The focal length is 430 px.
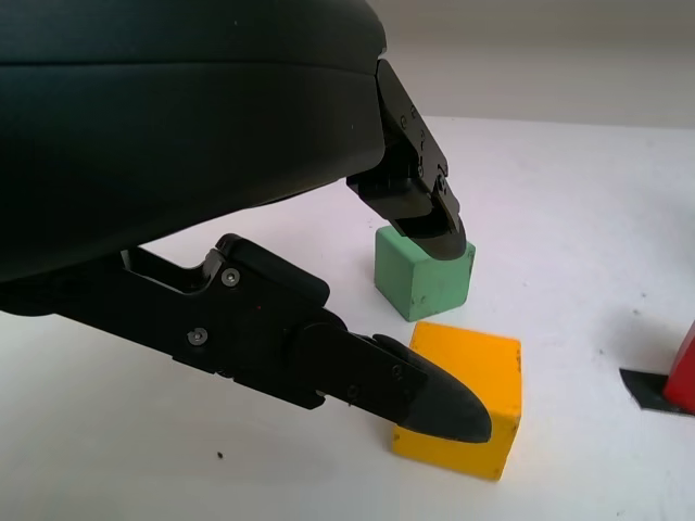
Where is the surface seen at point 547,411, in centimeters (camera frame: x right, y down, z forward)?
(10.3, 7.9, 21.6)

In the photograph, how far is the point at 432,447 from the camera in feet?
0.618

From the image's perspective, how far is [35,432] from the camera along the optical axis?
0.211m

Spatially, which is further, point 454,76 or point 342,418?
point 454,76

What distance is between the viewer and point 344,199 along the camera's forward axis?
41.5 centimetres

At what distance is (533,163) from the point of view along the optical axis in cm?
47.3

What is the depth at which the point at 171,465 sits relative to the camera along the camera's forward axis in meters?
0.196

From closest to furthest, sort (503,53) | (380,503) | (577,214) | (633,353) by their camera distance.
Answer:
(380,503)
(633,353)
(577,214)
(503,53)

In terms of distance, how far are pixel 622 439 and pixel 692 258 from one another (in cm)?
19.6

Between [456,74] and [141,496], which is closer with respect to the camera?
[141,496]

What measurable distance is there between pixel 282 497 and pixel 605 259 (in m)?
0.284

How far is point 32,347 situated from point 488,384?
26.3 centimetres

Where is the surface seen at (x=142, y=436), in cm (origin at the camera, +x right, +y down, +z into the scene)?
(-10.0, 8.9, 20.8)

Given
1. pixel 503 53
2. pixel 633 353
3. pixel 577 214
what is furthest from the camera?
pixel 503 53

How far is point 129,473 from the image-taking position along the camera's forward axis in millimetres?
192

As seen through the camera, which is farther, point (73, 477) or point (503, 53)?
point (503, 53)

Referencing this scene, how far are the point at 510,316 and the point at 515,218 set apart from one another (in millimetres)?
132

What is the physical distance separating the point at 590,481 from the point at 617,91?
52.3cm

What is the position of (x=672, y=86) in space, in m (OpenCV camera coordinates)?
(0.402, -0.210, 0.521)

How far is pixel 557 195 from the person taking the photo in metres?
0.409

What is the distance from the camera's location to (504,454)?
0.176 m

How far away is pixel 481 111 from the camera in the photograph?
0.585 m

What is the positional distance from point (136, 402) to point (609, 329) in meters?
0.281
